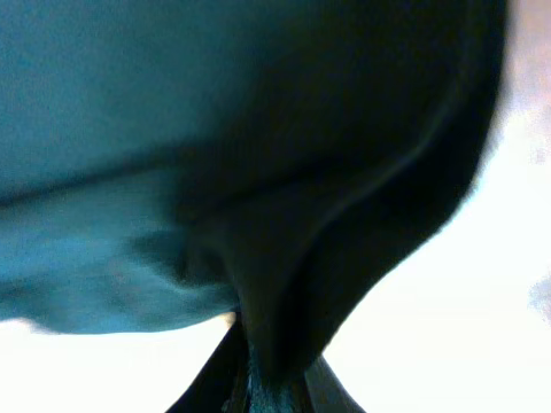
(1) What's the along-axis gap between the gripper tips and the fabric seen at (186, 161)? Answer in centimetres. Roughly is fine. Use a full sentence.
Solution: Only counting the approach direction, the fabric seen at (186, 161) is forward of the fingertip plane by 2 centimetres.
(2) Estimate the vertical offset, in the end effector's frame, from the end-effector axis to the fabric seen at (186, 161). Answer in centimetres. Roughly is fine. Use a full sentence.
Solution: For the arm to point straight at the fabric seen at (186, 161), its up/down shift in the tool frame is 4 centimetres up.
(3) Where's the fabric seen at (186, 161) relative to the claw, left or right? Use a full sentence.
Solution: To line up with the fabric seen at (186, 161), the gripper must shift left.
